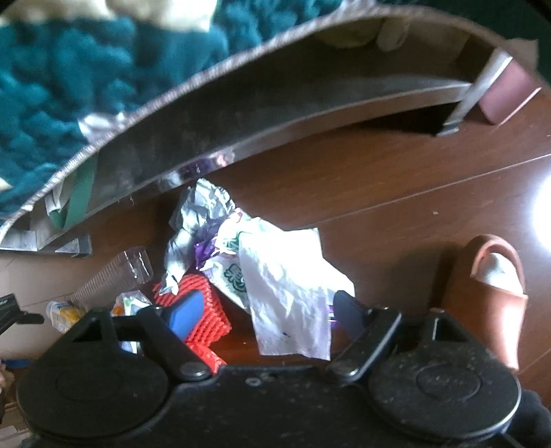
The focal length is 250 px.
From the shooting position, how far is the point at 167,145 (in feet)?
0.669

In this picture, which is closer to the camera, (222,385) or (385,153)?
(222,385)

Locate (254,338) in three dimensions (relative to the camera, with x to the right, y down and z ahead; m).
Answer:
(-0.014, 0.121, 0.287)

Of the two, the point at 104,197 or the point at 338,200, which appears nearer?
the point at 104,197

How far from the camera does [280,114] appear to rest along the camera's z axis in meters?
0.179

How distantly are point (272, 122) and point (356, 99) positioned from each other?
0.221 feet

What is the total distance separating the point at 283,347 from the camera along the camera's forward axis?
9.95 inches

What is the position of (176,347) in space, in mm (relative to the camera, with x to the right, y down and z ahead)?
(-26, 32, 66)

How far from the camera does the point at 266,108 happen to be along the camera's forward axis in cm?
18.0

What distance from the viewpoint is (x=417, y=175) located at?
0.803ft

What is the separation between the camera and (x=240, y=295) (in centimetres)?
27.5

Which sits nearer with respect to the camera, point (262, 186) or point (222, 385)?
point (222, 385)

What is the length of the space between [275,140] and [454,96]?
17.6cm

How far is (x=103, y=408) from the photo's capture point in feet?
0.120

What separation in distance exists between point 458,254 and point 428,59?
7.92 inches

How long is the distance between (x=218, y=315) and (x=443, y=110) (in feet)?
1.158

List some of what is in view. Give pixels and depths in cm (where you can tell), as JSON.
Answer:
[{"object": "metal bed frame rail", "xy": [241, 138], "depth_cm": 18.8}, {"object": "clear plastic cup", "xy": [117, 275]}, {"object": "red foam net", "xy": [206, 318]}, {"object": "brown slipper", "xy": [492, 296]}, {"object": "white paper sheet", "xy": [289, 293], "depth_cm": 24.3}]

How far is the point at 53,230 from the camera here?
9.76 inches
